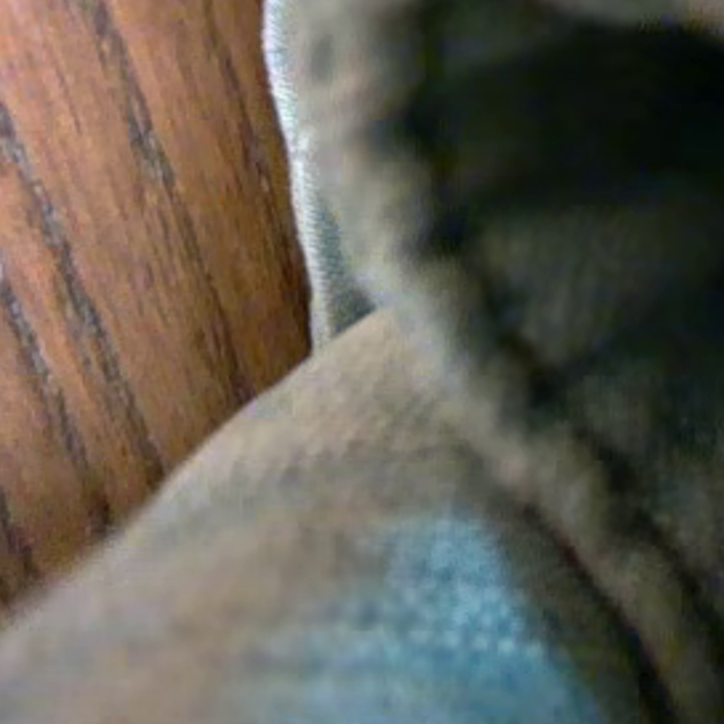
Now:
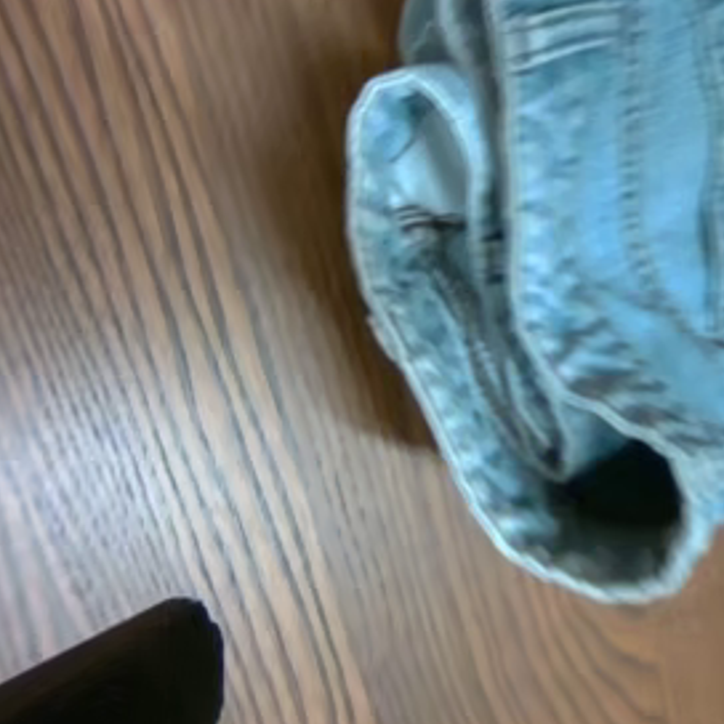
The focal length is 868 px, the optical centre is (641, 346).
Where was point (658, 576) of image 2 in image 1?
out of view
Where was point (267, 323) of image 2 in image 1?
out of view
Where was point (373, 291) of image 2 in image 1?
out of view
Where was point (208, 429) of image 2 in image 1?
out of view
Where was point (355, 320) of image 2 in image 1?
out of view
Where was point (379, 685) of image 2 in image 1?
out of view
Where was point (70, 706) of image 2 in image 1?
on the gripper
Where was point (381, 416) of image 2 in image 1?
out of view
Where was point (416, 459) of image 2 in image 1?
out of view
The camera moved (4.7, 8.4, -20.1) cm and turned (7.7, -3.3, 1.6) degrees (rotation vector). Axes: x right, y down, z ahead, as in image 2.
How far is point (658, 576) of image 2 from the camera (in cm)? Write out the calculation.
In image 1: out of view, so can't triangulate
Estimated depth ≈ 23.8 cm
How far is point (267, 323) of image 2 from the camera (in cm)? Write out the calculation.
In image 1: out of view, so can't triangulate
Estimated depth ≈ 26.0 cm
